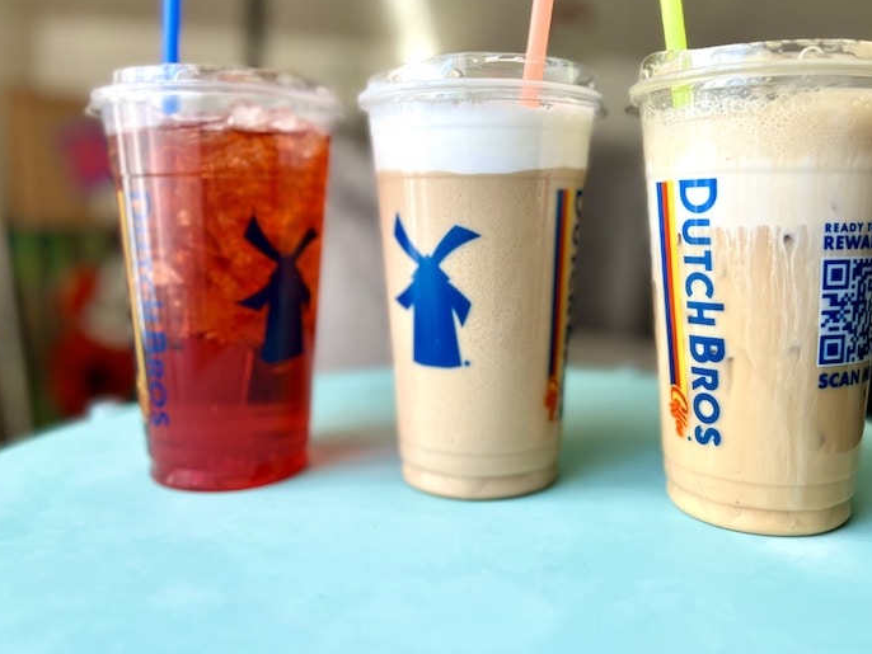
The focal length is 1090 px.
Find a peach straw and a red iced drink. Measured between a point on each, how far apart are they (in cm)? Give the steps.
Peach straw: pixel (542, 3), depth ≈ 41.7 cm
Red iced drink: pixel (224, 282), depth ≈ 44.1 cm
Gap across the image ≈ 16.6 cm
Depth gap = 44.1 − 41.7 = 2.4 cm
Straight-line distance = √(gap across the image² + depth gap²) = √(16.6² + 2.4²) = 16.8 cm
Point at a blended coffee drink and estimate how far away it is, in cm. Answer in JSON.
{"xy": [768, 269], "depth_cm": 38.8}
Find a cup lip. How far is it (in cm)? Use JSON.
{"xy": [777, 64], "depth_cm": 37.9}
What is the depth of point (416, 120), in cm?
42.2
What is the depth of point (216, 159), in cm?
43.5
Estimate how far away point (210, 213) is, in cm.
43.6
